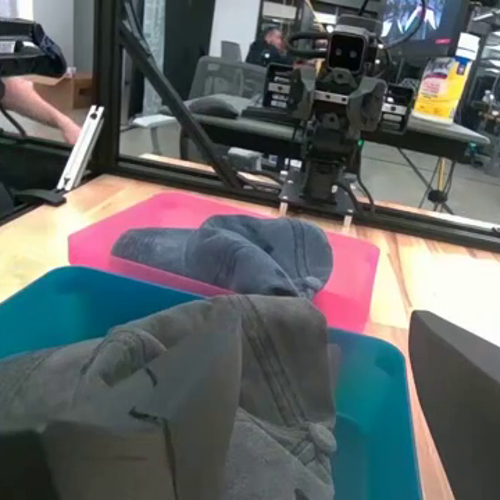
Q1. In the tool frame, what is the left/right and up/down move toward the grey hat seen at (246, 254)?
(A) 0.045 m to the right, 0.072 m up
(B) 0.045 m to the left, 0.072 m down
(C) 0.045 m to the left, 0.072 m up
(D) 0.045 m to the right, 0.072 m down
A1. (B) 0.045 m to the left, 0.072 m down

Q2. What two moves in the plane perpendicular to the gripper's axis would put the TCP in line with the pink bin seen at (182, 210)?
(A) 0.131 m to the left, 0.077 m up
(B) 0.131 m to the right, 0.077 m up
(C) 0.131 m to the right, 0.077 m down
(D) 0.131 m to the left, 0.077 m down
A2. (D) 0.131 m to the left, 0.077 m down

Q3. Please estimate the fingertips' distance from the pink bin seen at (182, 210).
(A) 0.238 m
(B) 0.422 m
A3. (B) 0.422 m

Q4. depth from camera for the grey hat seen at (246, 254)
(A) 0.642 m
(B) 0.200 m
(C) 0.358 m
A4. (C) 0.358 m

